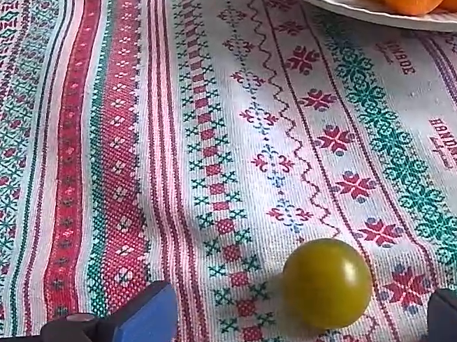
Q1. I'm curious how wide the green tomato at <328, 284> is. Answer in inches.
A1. Close to 1.1in.

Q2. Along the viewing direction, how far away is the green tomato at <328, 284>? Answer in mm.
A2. The camera is 155mm from the green tomato at <328, 284>.

